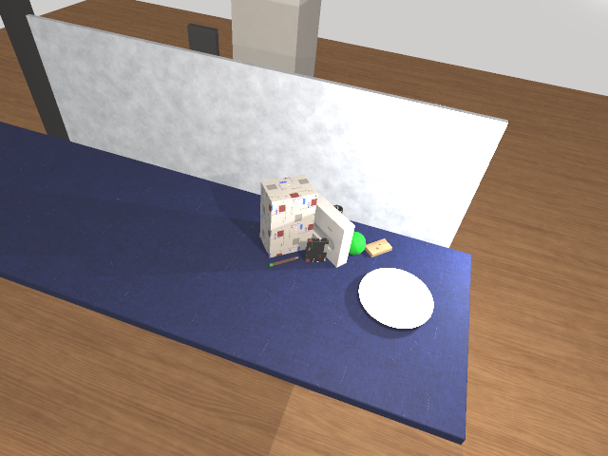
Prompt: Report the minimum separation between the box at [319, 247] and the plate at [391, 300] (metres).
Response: 0.120

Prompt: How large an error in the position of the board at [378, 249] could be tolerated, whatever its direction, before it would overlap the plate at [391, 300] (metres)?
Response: 0.059

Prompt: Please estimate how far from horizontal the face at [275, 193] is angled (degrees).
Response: 0

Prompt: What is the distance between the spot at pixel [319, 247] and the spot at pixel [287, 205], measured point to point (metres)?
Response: 0.159

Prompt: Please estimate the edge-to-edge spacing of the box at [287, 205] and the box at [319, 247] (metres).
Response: 0.035

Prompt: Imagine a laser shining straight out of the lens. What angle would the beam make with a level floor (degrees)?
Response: 43

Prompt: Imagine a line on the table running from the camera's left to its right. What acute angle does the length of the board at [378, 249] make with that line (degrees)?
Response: 28

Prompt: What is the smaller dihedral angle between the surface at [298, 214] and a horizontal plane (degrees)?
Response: 90

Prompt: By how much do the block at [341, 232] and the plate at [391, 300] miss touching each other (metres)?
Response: 0.074

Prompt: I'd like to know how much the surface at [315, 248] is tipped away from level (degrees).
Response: 90

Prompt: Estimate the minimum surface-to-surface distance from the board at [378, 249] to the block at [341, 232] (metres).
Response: 0.080

